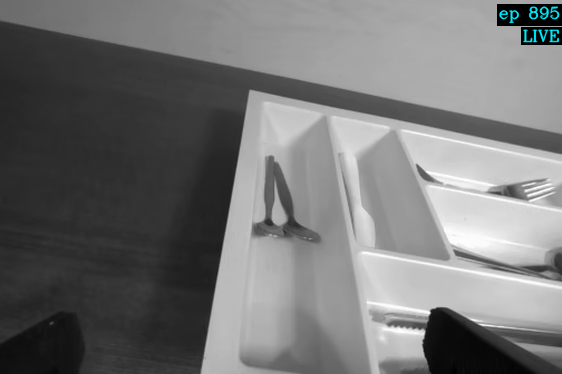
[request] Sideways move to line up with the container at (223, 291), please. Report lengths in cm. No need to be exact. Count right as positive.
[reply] -2
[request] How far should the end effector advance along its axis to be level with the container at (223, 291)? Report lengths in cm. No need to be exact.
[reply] 10
